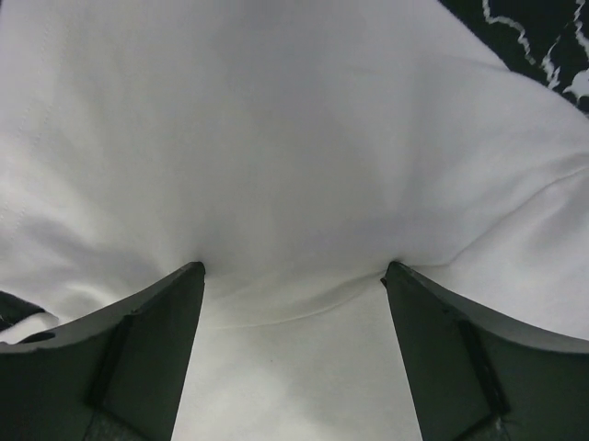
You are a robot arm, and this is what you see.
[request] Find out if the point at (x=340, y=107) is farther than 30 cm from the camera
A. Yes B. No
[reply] B.
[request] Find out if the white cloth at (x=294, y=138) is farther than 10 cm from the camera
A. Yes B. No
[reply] A.
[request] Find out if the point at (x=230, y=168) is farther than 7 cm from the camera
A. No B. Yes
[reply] B.
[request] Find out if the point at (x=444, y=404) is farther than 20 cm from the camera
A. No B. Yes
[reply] A.
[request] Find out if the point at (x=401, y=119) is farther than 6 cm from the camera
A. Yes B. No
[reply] A.
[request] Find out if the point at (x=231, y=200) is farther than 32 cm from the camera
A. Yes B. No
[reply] B.
